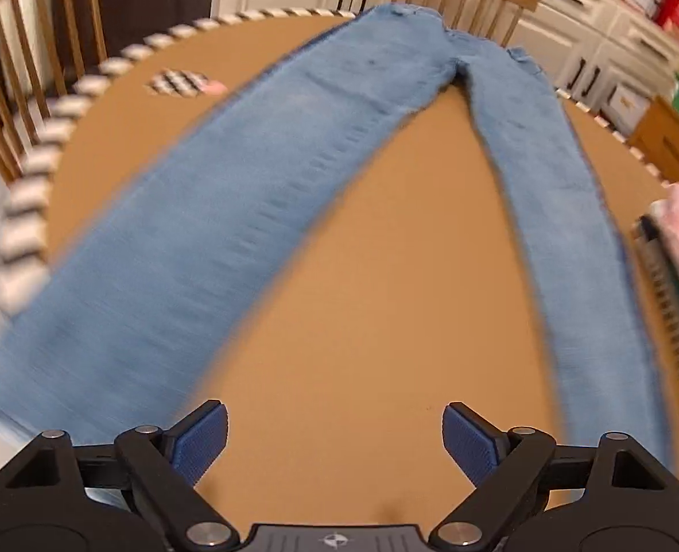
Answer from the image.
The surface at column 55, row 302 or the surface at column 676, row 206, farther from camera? the surface at column 676, row 206
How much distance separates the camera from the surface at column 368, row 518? 19 centimeters
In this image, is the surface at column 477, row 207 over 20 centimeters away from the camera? yes
